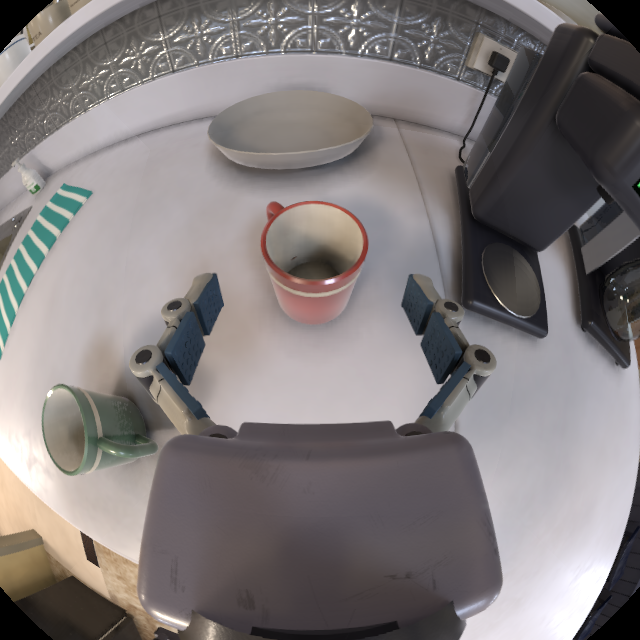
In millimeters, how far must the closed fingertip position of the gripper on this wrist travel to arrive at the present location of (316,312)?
77

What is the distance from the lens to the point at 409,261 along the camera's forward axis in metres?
0.28

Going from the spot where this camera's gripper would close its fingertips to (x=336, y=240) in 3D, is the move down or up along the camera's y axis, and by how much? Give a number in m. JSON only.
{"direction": "up", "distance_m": 0.056}

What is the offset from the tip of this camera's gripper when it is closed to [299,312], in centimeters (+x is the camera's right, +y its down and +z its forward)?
(-1.4, 1.2, 8.1)

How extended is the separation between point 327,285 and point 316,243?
0.294ft

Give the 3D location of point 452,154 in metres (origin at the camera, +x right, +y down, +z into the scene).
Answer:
(0.271, -0.338, 0.385)

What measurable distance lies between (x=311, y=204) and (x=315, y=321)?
10.7 cm

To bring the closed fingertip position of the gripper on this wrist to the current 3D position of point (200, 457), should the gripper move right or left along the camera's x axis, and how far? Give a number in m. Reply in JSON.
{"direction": "left", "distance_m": 0.021}

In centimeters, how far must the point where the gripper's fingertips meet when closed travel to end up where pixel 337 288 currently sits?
4.2

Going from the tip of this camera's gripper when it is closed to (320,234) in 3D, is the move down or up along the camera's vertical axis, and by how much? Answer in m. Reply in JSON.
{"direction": "up", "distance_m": 0.062}

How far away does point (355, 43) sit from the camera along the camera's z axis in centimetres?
26.4

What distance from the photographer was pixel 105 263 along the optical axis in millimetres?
272

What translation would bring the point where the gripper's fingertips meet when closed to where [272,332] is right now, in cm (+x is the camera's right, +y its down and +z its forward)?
(-4.4, 3.1, 10.9)

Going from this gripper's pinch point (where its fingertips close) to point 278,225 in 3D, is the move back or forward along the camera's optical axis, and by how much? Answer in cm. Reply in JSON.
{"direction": "forward", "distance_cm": 5.4}

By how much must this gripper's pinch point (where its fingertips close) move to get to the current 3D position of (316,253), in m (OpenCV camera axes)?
(0.000, -0.051, 0.117)

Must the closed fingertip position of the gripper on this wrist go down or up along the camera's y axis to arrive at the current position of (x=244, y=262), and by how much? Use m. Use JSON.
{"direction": "up", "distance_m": 0.048}

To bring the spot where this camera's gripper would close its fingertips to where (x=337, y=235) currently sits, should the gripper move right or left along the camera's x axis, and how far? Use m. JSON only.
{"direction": "right", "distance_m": 0.020}

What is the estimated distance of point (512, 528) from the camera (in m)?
0.17

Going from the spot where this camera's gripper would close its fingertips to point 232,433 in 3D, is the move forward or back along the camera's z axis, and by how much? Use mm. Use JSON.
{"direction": "back", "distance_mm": 77}

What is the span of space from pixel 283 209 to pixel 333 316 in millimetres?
110
